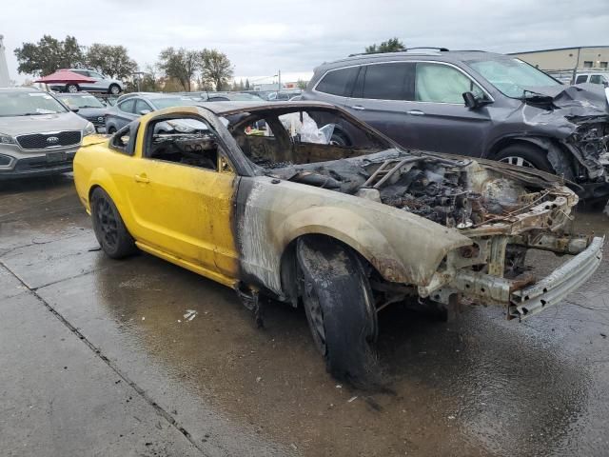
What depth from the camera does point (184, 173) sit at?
3705 millimetres

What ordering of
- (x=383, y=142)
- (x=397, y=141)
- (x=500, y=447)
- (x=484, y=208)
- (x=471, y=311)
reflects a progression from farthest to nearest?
(x=397, y=141) > (x=383, y=142) > (x=471, y=311) > (x=484, y=208) > (x=500, y=447)

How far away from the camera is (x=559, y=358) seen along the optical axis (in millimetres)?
3021

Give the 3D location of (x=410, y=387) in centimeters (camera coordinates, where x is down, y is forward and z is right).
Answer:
(90, 280, 60)

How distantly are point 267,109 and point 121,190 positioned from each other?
1536 mm

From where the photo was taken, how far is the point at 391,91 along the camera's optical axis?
6.81 meters

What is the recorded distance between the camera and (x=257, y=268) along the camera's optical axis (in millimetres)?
3246

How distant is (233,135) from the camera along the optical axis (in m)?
3.68

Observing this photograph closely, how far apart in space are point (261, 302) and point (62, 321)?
4.98 feet

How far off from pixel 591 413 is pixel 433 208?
1.35 m

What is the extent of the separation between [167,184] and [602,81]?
16.9 metres

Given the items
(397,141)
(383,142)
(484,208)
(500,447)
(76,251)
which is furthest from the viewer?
(397,141)

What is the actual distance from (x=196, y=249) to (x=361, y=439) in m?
1.88

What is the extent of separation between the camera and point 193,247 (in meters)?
3.70

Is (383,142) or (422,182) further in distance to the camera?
(383,142)

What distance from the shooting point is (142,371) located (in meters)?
3.06

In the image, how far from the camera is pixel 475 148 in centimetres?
598

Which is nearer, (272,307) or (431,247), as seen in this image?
(431,247)

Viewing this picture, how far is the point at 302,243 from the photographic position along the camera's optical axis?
115 inches

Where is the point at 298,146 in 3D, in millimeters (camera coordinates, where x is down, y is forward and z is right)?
(-816, 4867, -61)

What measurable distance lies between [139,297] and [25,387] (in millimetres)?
1258

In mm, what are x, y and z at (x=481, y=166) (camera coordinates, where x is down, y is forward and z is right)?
(-471, 3709, 1333)

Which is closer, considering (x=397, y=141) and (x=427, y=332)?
(x=427, y=332)
